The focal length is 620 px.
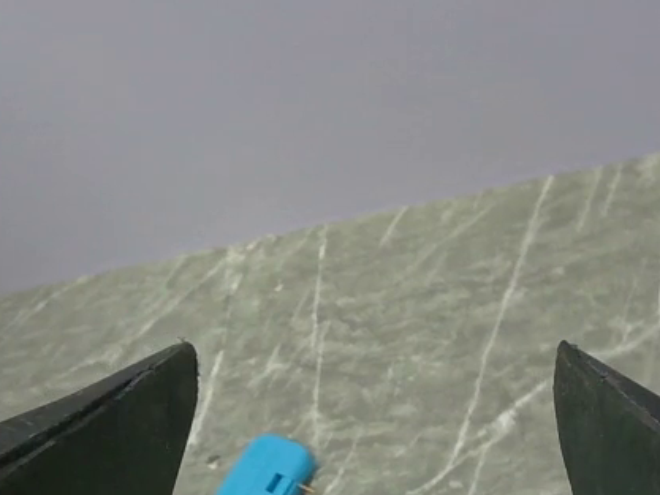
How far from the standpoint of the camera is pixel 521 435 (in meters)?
0.394

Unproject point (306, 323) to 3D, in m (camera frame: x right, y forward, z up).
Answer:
(-0.021, 0.575, -0.070)

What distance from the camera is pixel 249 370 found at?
55.8 cm

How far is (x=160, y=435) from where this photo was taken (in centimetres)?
13.0

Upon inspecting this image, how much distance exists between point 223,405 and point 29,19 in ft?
1.322

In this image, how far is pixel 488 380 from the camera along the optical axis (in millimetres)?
439

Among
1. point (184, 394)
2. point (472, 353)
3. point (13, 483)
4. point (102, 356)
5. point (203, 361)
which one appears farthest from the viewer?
point (102, 356)

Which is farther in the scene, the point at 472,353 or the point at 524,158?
the point at 524,158

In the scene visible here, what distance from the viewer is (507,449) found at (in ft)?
1.283

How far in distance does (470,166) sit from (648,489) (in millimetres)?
539

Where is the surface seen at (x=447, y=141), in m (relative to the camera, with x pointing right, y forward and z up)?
(0.112, 0.594, 0.101)

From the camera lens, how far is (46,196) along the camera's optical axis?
77.1 cm

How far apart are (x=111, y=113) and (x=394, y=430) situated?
0.442 meters

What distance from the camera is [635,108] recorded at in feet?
1.731

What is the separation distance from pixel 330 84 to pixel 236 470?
1.137 ft

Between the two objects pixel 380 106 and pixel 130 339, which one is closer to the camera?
pixel 380 106

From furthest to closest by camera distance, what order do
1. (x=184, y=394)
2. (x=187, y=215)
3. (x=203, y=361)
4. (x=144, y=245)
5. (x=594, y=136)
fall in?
(x=144, y=245)
(x=187, y=215)
(x=203, y=361)
(x=594, y=136)
(x=184, y=394)

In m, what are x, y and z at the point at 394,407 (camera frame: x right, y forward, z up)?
(0.049, 0.458, -0.120)

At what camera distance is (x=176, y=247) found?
2.544ft

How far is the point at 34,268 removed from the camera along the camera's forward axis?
866mm

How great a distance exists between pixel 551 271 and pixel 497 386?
0.387ft

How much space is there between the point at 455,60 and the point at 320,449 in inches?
13.53
